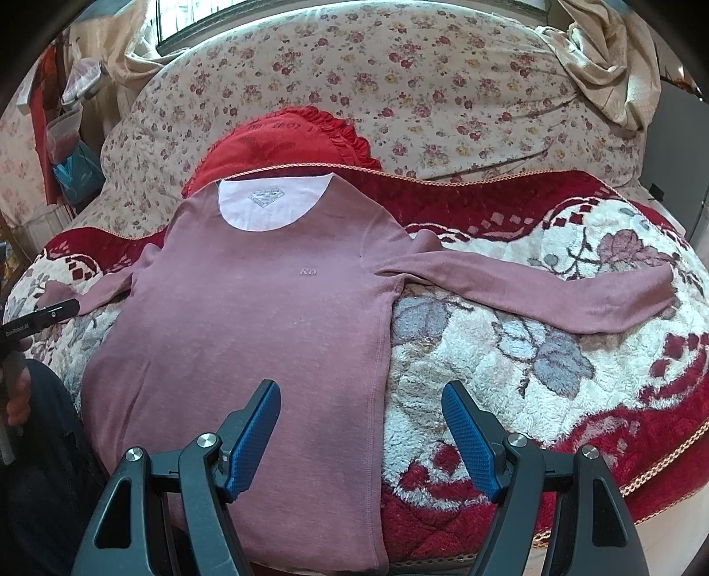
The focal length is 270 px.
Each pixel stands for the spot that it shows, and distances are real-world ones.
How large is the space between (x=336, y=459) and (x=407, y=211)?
0.378 metres

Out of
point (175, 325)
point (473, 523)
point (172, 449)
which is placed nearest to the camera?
point (473, 523)

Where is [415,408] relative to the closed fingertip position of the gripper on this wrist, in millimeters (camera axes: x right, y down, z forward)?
(46, 39, 78)

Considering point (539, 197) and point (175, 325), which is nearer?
point (175, 325)

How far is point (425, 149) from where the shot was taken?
0.447 metres

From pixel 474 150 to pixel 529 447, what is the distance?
545mm

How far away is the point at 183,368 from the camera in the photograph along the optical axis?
0.237 meters

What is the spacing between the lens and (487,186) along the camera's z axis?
432 mm

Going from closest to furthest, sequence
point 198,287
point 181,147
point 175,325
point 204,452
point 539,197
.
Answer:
point 204,452 → point 175,325 → point 198,287 → point 539,197 → point 181,147

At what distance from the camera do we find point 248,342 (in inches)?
10.05

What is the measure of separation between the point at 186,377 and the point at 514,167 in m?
0.626

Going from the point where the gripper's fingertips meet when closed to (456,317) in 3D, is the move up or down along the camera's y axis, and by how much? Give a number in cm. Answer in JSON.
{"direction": "up", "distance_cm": 3.3}

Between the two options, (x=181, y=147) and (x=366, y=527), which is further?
(x=181, y=147)

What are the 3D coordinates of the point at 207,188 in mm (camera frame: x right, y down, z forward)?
(-257, -216, 385)

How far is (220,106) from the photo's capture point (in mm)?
460

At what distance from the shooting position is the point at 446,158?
1.455 feet

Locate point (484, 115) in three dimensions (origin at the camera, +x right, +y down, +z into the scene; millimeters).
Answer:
(275, -428, 427)

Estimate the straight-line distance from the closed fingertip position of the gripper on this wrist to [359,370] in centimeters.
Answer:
10.0

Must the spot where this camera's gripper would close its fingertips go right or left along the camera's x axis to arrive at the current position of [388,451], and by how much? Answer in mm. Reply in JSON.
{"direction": "right", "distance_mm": 23}

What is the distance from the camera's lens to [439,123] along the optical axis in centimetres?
44.3

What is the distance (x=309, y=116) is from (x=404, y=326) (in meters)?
0.435

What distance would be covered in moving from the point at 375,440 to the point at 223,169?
496 millimetres

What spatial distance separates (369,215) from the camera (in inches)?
15.42

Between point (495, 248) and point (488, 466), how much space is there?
0.385 m

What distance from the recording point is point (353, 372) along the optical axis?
22.8 centimetres

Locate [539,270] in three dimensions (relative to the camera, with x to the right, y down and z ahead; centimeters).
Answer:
(25.7, -6.2, 32.0)

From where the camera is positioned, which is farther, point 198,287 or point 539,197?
point 539,197
